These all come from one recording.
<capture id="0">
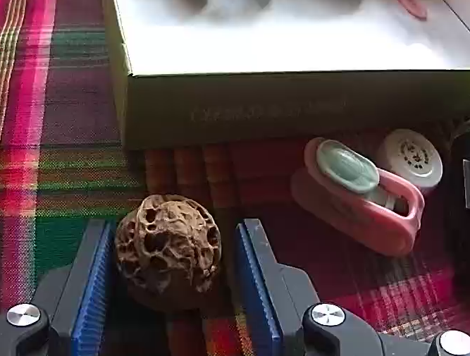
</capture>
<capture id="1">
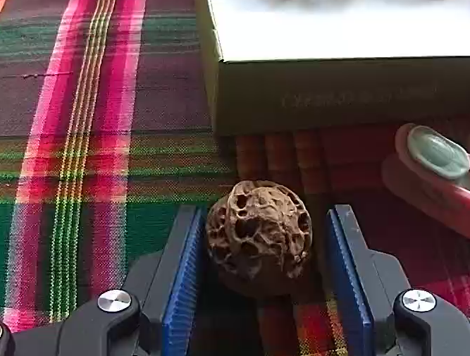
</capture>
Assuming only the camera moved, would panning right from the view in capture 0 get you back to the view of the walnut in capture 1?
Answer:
No
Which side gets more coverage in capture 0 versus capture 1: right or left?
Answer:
Right
